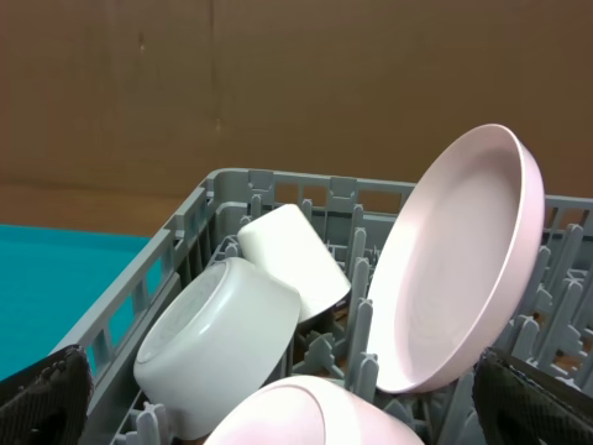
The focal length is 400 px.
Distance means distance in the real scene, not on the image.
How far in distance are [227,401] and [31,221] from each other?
1.563 feet

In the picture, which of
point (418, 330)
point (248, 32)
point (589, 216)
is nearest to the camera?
point (418, 330)

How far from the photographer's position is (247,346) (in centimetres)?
21.9

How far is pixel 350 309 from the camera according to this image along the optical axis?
0.34 m

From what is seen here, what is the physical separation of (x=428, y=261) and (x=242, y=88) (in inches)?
14.81

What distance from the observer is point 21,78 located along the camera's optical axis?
57.8 cm

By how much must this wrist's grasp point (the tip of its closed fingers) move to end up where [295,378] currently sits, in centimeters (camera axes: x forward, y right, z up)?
(9.2, 0.4, -3.8)

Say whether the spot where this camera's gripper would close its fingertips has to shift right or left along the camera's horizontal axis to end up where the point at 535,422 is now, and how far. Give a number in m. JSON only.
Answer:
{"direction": "right", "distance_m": 0.048}

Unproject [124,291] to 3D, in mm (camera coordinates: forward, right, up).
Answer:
(254, -111, -44)

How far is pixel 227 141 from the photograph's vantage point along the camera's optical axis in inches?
23.72

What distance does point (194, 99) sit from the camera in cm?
57.7

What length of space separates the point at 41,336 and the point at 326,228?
0.31 meters

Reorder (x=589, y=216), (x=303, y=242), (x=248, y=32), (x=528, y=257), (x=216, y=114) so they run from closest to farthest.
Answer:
1. (x=528, y=257)
2. (x=303, y=242)
3. (x=589, y=216)
4. (x=248, y=32)
5. (x=216, y=114)

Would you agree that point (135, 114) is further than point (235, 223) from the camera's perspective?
Yes

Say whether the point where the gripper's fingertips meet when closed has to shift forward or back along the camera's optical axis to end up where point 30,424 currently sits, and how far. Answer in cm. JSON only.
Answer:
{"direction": "back", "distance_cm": 2.3}

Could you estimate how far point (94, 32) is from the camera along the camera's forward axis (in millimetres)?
542

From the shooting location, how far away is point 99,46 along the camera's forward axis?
0.55 m

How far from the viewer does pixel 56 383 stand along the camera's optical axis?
0.261 ft

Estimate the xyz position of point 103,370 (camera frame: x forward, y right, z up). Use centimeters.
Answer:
(24.2, -11.9, -9.1)

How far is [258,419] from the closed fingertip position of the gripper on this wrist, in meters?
0.10

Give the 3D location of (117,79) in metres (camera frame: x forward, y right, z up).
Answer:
(0.571, -0.260, 0.208)

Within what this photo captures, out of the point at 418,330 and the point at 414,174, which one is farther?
the point at 414,174

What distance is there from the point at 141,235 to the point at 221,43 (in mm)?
281

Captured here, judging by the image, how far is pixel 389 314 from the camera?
1.044 feet

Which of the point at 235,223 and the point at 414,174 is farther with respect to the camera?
the point at 414,174

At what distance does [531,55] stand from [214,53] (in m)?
0.42

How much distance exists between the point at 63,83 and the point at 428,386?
2.054 ft
